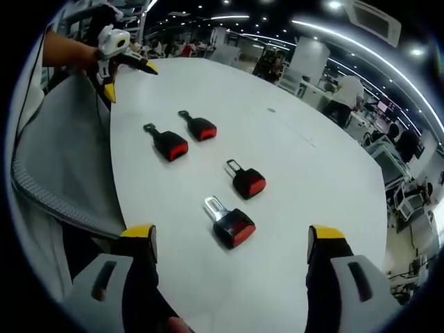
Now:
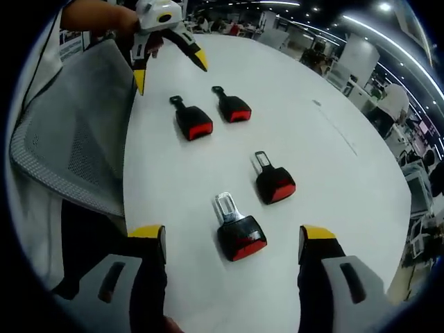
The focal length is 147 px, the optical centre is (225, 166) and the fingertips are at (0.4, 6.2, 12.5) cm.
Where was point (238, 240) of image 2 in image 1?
[232, 231]
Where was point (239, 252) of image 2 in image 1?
[235, 239]
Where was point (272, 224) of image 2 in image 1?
[255, 212]
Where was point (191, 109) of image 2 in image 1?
[165, 134]
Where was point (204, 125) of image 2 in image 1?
[180, 146]
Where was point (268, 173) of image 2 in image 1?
[241, 175]
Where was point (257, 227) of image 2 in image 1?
[245, 216]
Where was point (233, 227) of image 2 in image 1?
[225, 221]
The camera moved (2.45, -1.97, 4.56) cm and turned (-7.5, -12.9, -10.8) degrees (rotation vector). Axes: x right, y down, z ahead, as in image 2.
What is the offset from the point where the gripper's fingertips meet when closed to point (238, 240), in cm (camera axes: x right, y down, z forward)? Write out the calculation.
Match in image 1: (232, 231)
Lens distortion: too large to triangulate
Estimated depth: about 15.1 cm
Right of the camera: about 1.4 cm
Down from the camera: about 8.4 cm
From the fingertips = (right, down, depth) - fingertips = (1.4, 8.4, 15.1) - (0.4, 6.2, 12.5) = (1.0, 2.2, 2.6) cm
Between the fingers? no
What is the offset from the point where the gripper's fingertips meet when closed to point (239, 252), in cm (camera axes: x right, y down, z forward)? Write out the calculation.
Match in image 1: (235, 239)
Lens distortion: too large to triangulate
Estimated depth: about 14.7 cm
Right of the camera: about 1.6 cm
Down from the camera: about 9.8 cm
From the fingertips = (right, down, depth) - fingertips = (1.6, 9.8, 14.7) - (0.4, 6.2, 12.5) = (1.2, 3.6, 2.2) cm
Between the fingers? no
